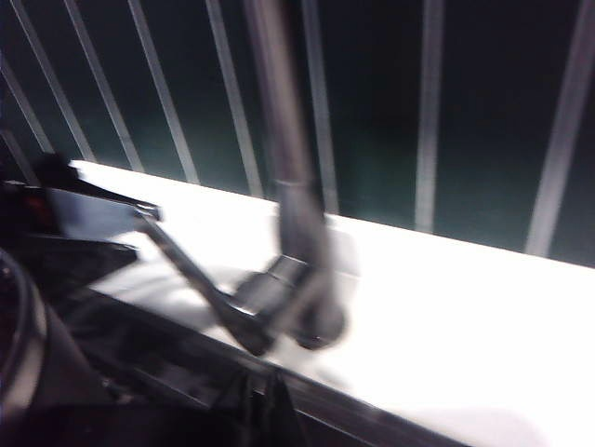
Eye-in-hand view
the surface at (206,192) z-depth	0.42 metres.
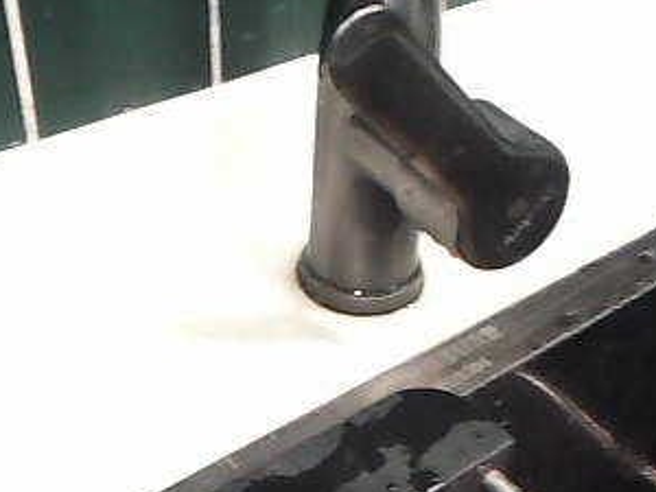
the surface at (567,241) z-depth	0.40 metres.
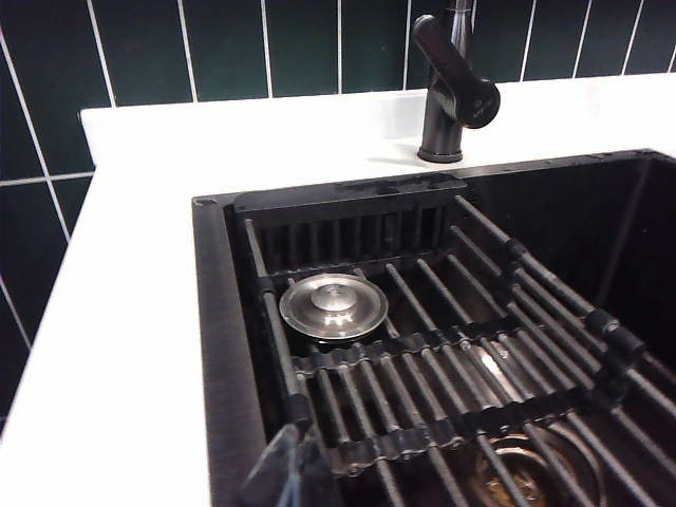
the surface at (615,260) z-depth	0.56 metres.
